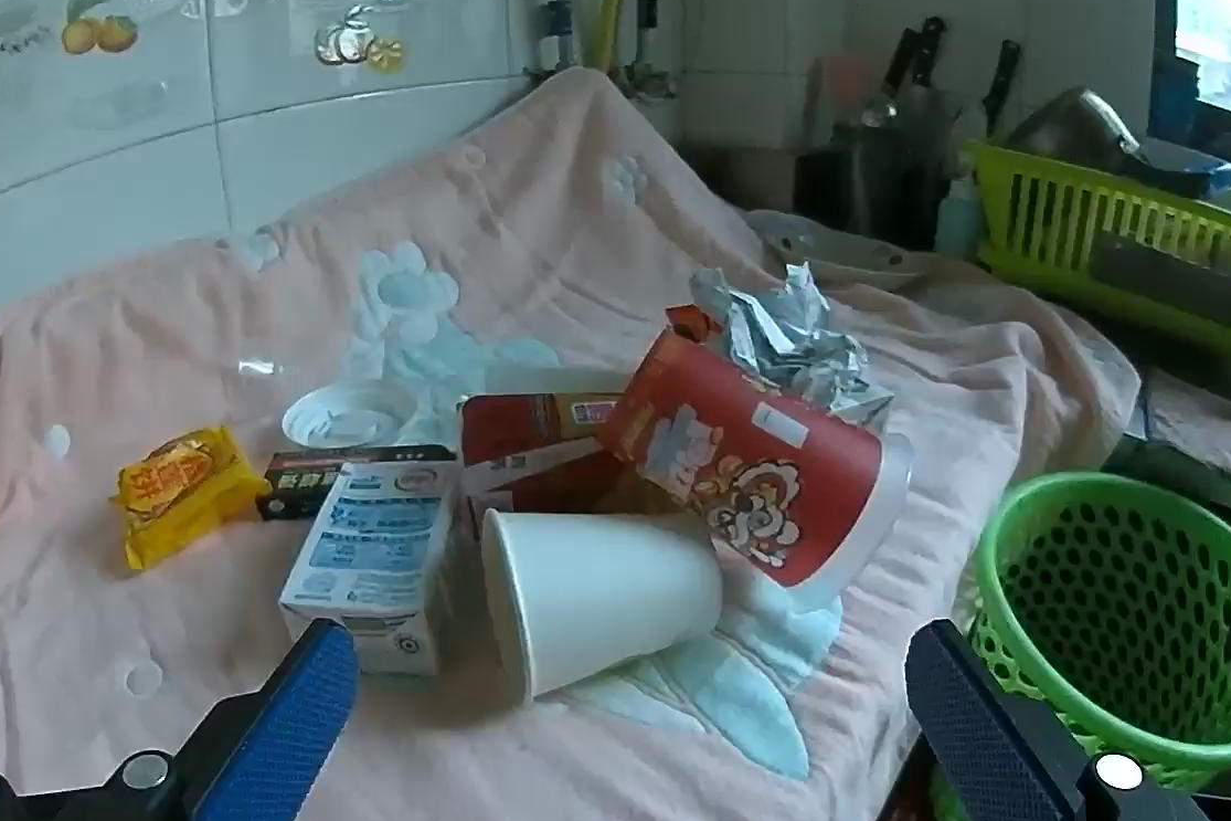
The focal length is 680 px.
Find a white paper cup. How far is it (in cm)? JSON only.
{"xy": [601, 600], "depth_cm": 24.3}
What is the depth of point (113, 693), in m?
0.233
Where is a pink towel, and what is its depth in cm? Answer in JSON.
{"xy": [452, 782], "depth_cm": 21.8}
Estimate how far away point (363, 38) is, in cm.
50.0
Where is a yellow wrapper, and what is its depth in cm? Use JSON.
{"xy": [180, 487], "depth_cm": 32.6}
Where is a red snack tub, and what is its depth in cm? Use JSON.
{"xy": [753, 465], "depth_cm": 25.8}
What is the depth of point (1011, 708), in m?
0.078
